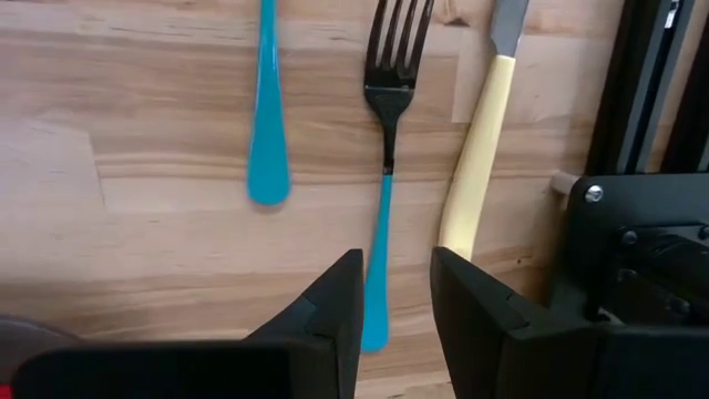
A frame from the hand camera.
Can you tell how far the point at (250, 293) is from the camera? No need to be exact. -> ~0.20 m.
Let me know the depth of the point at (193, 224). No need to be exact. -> ~0.18 m.
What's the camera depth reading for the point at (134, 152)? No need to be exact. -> ~0.16 m.
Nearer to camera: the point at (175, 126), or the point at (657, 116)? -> The point at (175, 126).
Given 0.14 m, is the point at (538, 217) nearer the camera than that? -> No.
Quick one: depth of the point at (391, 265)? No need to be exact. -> ~0.21 m.
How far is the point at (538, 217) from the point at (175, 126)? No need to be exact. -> ~0.21 m.
